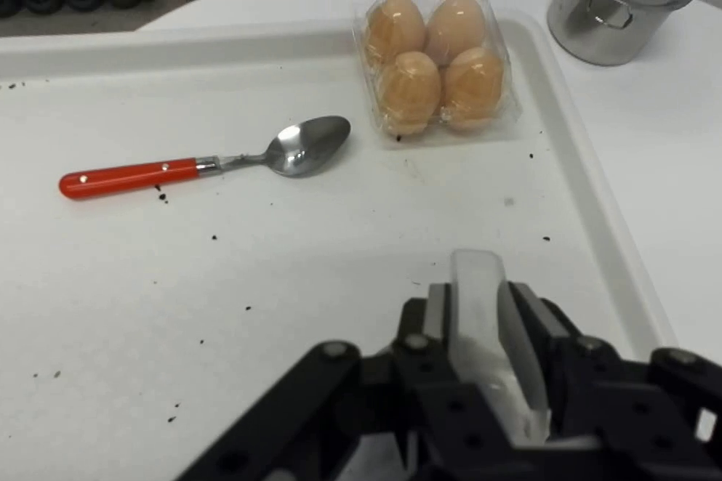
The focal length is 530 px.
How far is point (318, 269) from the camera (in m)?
0.350
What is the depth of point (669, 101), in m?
0.463
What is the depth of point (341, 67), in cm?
41.5
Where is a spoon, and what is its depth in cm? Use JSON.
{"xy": [307, 145], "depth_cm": 36.9}
